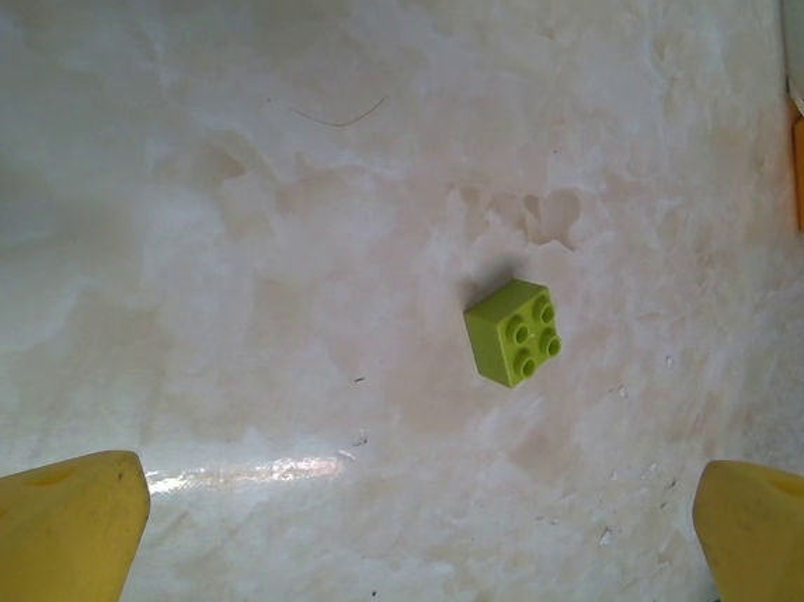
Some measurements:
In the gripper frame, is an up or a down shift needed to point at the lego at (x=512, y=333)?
down
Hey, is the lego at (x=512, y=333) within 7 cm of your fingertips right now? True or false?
false
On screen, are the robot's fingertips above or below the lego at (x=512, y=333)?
below
